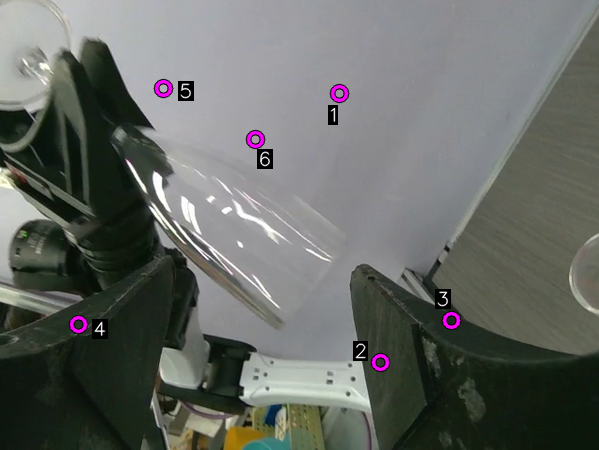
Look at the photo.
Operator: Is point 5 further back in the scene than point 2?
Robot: yes
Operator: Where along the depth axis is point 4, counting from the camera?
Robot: 8.3 centimetres
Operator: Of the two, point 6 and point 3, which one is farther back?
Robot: point 6
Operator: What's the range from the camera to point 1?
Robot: 66.4 centimetres
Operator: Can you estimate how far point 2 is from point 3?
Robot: 2.6 centimetres
